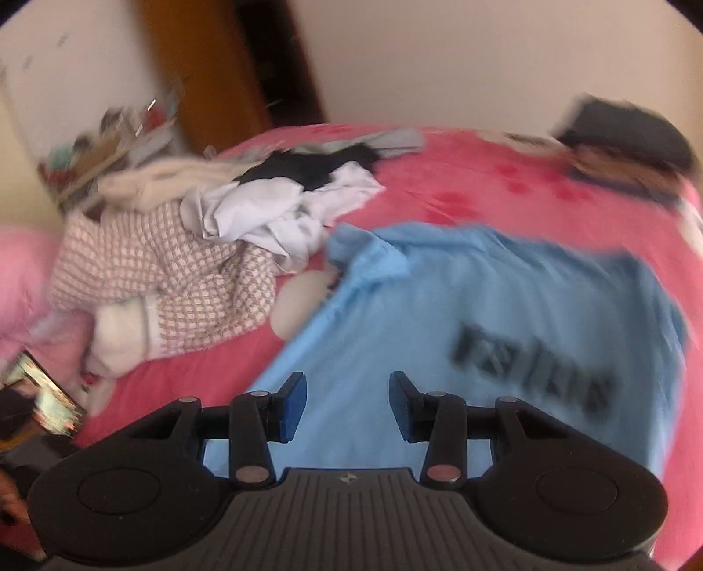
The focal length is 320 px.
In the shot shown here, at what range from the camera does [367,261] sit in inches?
14.70

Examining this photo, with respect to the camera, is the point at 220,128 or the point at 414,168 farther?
the point at 220,128

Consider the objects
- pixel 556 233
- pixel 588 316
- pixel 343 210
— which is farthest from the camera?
pixel 343 210

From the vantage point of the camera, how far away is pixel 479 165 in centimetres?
55.8

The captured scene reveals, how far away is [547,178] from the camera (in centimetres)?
48.0

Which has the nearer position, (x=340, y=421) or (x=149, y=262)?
(x=340, y=421)

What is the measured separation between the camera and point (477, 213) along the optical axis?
0.447 meters

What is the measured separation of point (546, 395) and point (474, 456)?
9.0 centimetres

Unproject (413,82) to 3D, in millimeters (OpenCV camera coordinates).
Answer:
(308, -1063, 1309)

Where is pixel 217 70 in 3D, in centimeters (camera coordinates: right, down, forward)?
(-94.7, -166.1, 178.0)

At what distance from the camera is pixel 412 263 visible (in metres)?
0.380

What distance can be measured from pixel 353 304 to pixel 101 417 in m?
0.376

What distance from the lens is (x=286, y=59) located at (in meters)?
1.696

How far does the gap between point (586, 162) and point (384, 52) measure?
132.7 cm

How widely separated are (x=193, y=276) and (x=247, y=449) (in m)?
0.330

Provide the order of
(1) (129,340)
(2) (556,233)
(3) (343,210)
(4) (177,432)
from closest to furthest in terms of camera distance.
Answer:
(4) (177,432)
(1) (129,340)
(2) (556,233)
(3) (343,210)

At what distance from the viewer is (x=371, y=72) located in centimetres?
138.8

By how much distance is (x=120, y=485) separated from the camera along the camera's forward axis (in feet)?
0.147

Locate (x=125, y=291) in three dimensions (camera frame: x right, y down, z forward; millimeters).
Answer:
(-261, -12, 318)

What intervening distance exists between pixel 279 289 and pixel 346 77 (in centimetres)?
162.6

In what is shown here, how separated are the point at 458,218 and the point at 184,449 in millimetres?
460

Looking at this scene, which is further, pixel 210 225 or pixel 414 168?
pixel 414 168

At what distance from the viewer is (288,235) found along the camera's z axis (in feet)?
1.241
